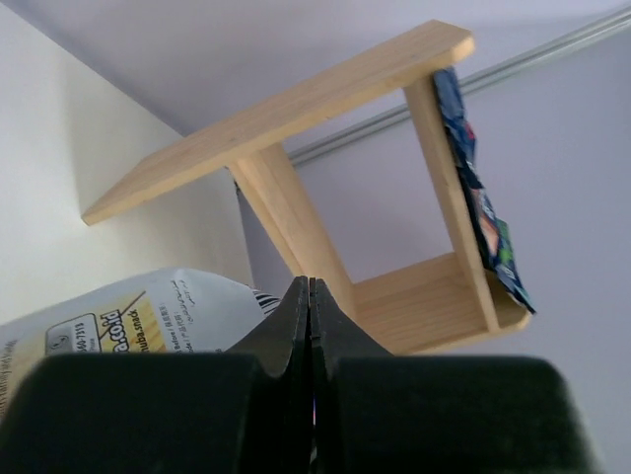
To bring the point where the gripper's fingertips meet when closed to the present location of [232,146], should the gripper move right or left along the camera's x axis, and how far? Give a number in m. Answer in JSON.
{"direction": "left", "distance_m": 0.091}

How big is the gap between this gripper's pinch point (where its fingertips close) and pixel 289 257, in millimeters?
336

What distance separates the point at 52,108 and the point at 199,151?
0.642 feet

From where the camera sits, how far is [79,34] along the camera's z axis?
0.534m

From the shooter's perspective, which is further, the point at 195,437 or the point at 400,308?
the point at 400,308

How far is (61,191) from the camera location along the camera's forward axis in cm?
44.6

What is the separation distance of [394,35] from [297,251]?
45.7cm

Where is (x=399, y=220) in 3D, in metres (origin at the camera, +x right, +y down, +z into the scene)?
(0.182, -0.044, 0.847)

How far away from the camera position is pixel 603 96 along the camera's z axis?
0.754 m

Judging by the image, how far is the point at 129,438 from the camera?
0.030 m

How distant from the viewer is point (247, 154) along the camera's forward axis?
41.2 cm

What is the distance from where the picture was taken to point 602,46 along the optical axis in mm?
775

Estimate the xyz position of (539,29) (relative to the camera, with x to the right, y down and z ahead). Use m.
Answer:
(0.444, -0.421, 0.757)

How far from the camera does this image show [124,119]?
23.87 inches

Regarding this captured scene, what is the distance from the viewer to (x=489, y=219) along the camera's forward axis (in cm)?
49.5

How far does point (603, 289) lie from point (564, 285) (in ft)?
0.201

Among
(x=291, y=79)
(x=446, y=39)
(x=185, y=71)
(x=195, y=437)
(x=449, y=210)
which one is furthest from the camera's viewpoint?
(x=291, y=79)

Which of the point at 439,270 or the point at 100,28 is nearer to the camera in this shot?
the point at 100,28

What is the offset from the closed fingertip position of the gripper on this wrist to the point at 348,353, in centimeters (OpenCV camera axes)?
(0.8, 0.4, -6.9)

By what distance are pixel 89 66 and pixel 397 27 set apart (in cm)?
51.2

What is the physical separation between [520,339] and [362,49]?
1.993 ft

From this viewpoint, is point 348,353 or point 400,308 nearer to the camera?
point 348,353

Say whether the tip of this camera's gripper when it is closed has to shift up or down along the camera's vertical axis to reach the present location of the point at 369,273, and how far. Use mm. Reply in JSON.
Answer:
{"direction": "down", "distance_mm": 51}

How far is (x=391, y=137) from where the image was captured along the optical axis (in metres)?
0.899

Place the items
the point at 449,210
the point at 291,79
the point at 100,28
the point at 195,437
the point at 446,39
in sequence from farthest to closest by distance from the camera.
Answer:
the point at 291,79, the point at 100,28, the point at 449,210, the point at 446,39, the point at 195,437

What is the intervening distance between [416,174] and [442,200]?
0.357 m

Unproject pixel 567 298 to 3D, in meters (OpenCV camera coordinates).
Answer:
(0.458, 0.106, 0.696)
